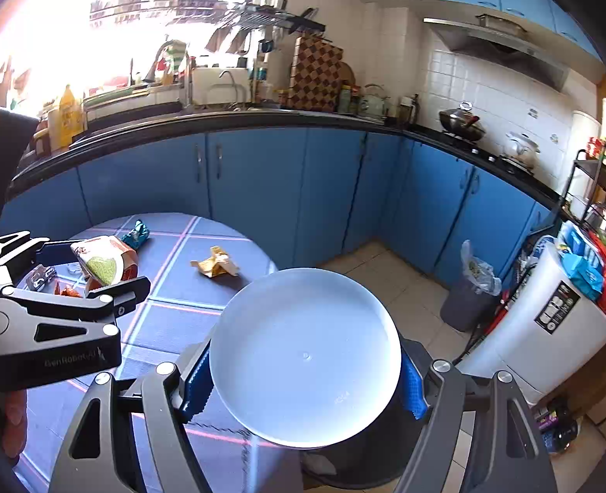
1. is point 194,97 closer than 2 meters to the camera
Yes.
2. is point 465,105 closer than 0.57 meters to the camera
No.
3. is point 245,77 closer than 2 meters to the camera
Yes.
